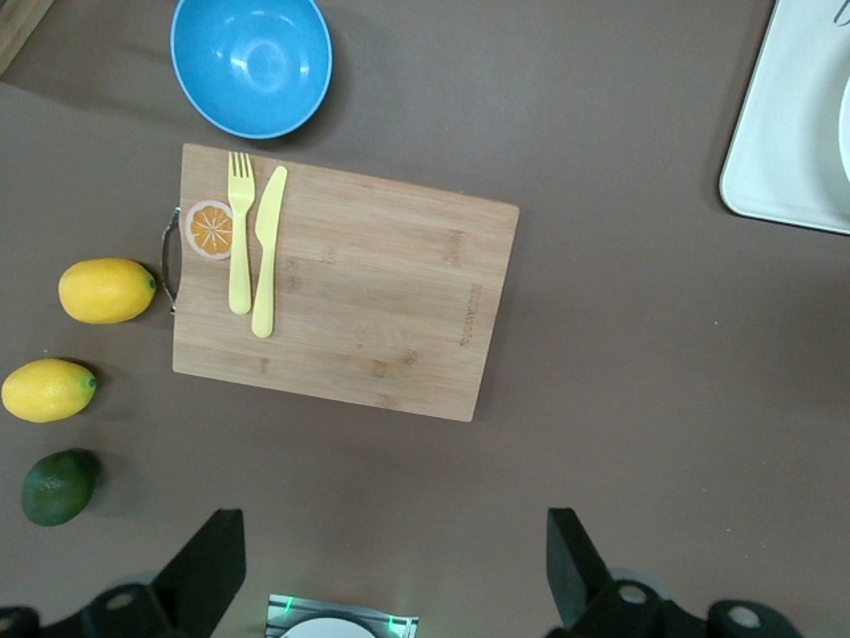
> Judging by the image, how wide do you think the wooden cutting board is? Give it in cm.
~32.4 cm
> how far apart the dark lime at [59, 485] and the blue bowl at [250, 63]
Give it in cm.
~47.7 cm
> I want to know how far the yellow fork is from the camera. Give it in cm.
~50.3 cm
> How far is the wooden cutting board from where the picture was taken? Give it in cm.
~52.3 cm
